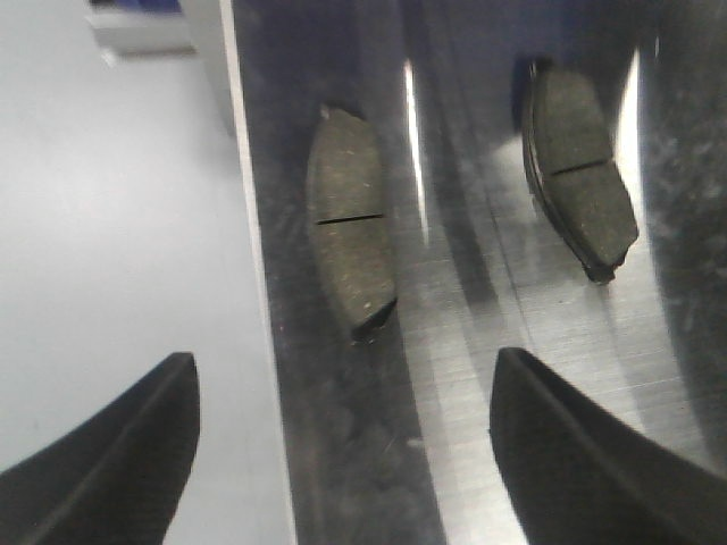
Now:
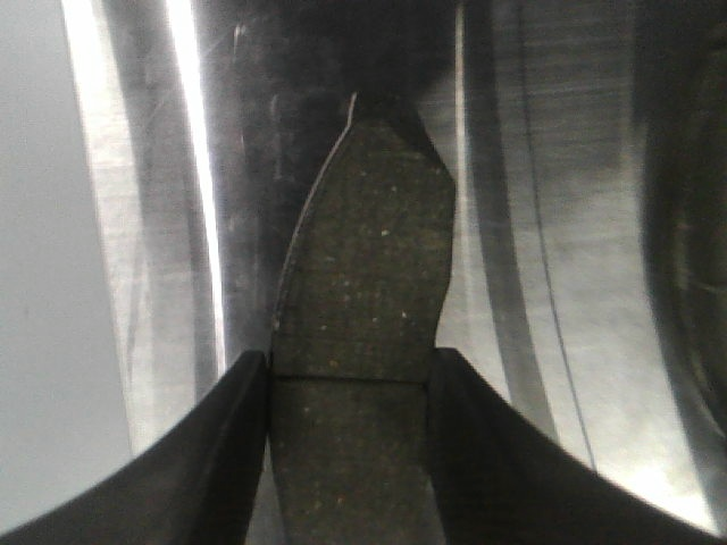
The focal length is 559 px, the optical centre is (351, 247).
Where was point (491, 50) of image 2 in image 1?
[434, 73]
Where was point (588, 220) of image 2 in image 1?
[495, 150]
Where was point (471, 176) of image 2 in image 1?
[432, 130]
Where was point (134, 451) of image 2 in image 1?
[255, 299]
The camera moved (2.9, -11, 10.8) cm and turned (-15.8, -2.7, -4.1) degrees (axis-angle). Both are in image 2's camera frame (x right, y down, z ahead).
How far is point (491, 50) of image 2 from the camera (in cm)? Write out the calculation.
In image 1: (434, 73)
Lens distortion: small
Without the rotation = (434, 73) rotated by (15.8, 2.7, 4.1) degrees = (495, -111)
Shift in y = -111 - 50 = -161 px
Pixels from centre = -111 - 247 = -358 px
Depth = (focal length * move down - pixels from centre * move ahead) / shift = (559 * (-11) - (-358) * 10.8) / (-161) = (-6149 - (-3866.4)) / (-161) = -2282.6 / (-161) = 14.2 cm
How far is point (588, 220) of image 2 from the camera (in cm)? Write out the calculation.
In image 1: (495, 150)
Lens distortion: small
Without the rotation = (495, 150) rotated by (15.8, 2.7, 4.1) degrees = (551, -11)
Shift in y = -11 - 220 = -231 px
Pixels from centre = -11 - 247 = -258 px
Depth = (focal length * move down - pixels from centre * move ahead) / shift = (559 * (-11) - (-258) * 10.8) / (-231) = (-6149 - (-2786.4)) / (-231) = -3362.6 / (-231) = 14.6 cm
